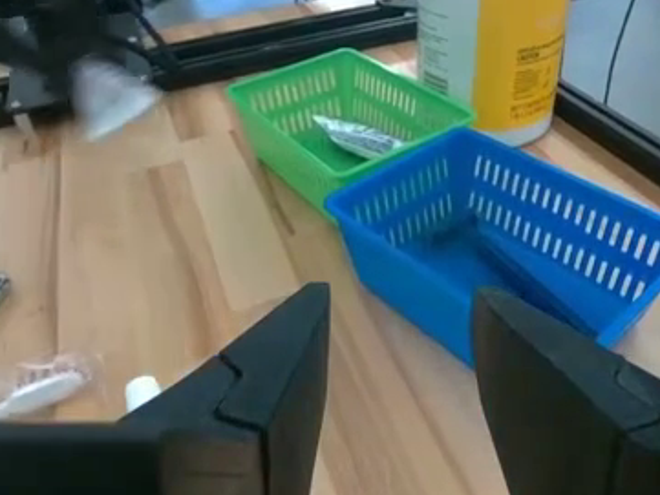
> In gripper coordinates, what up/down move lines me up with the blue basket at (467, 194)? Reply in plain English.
Go 7.0 cm down.
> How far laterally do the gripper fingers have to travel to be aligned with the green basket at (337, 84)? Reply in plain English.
2.6 cm to the left or so.
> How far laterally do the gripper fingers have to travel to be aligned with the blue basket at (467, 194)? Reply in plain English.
5.9 cm to the right or so.
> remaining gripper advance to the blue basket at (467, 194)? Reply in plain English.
25.6 cm from the fingertips.
